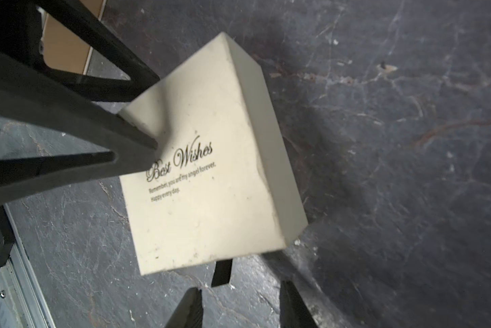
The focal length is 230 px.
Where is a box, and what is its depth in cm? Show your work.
Pixel: (215, 204)
Endpoints: (182, 63), (226, 258)
Apparent size = sqrt((226 - 182)**2 + (258 - 63)**2) = 200 px
Real size ~ 7.7 cm
Distance from the camera = focal length * real size / apparent size = 230 * 7.7 / 200 = 8.9 cm
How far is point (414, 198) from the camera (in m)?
0.089
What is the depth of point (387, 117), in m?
0.093
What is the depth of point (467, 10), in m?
0.080
